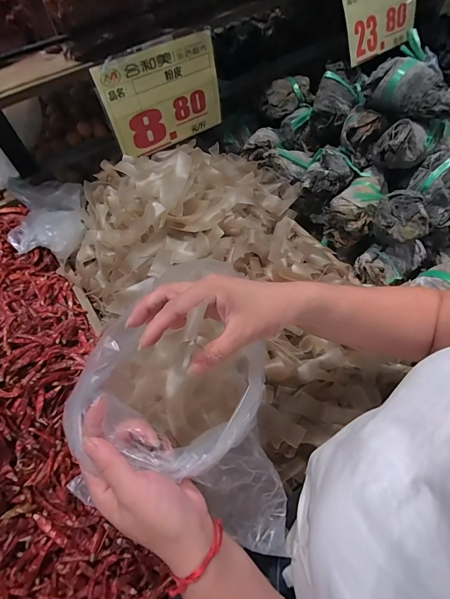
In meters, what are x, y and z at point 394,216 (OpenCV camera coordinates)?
(0.257, -0.126, 0.491)

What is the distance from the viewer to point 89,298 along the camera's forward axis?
551mm

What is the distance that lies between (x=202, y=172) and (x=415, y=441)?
45.7 cm

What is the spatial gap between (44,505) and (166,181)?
1.484ft

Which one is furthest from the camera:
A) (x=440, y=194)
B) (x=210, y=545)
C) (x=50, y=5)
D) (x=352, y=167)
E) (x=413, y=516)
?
(x=352, y=167)

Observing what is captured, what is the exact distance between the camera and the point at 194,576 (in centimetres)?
22.5

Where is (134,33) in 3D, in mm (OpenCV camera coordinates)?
(-132, -392, 476)

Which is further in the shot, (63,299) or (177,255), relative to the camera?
(63,299)

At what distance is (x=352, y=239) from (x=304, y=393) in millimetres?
285

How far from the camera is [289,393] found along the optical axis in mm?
448

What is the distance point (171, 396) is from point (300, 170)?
0.483 metres

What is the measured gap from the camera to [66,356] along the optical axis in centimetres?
49.1

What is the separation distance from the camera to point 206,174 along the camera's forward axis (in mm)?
523

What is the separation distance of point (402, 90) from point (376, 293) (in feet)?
1.160

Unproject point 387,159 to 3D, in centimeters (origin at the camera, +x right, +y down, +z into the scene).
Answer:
(26.0, -22.4, 51.8)

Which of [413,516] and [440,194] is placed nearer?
[413,516]

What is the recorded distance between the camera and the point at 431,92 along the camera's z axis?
478 millimetres

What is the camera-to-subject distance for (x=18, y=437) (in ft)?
1.326

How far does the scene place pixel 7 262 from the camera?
22.58 inches

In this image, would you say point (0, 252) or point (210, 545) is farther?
point (0, 252)

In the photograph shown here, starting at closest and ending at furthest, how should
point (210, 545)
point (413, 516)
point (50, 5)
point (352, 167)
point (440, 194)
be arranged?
point (413, 516)
point (210, 545)
point (50, 5)
point (440, 194)
point (352, 167)

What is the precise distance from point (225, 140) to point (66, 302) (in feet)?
1.505

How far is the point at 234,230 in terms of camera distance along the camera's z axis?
19.84 inches
